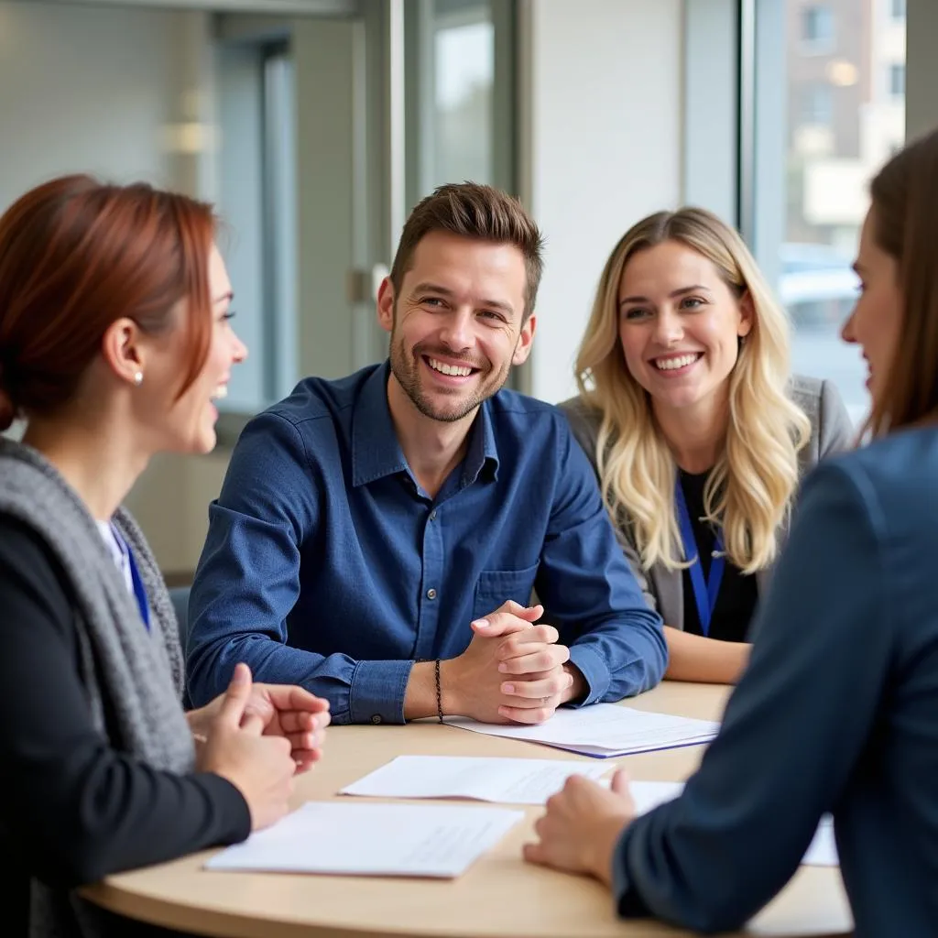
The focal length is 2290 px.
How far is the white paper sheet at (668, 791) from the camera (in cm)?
171.2
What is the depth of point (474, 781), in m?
1.77
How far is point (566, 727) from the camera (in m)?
1.92
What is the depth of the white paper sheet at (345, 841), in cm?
164.4
